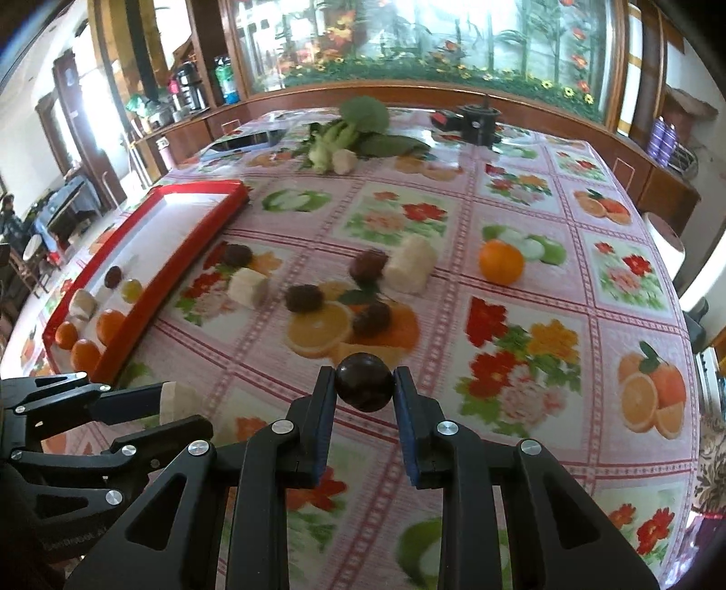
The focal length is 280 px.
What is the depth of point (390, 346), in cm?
17.3
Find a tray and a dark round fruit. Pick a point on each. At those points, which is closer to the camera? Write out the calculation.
Tray: at (182, 254), depth ≈ 21.7 cm
Dark round fruit: at (364, 382), depth ≈ 10.8 cm
Compare the depths: 10.8 < 21.7
Closer to the camera: dark round fruit
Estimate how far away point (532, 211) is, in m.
0.246
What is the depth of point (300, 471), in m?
0.064
